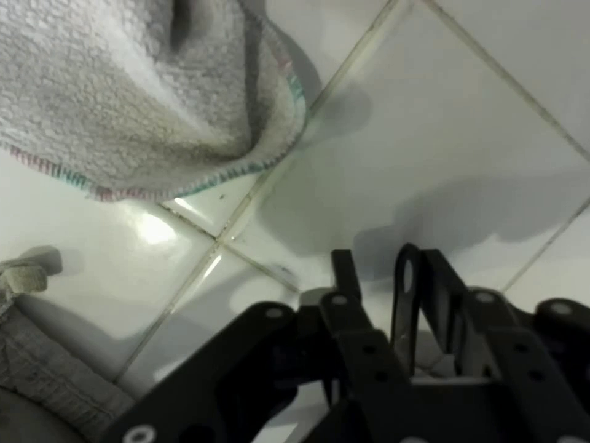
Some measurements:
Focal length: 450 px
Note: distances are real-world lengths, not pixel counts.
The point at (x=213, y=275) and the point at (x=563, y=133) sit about 15 cm from each other.
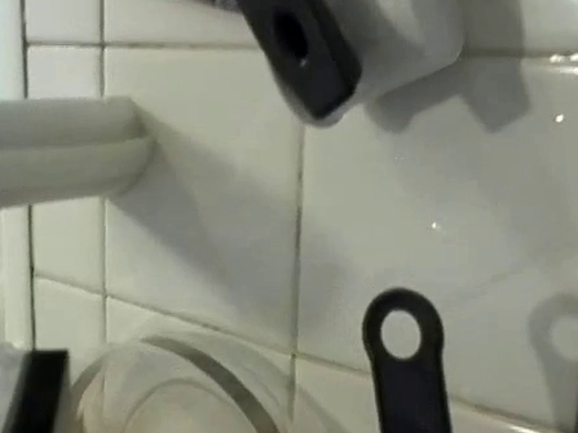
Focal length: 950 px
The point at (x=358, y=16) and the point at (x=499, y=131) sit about 6 cm from each other.
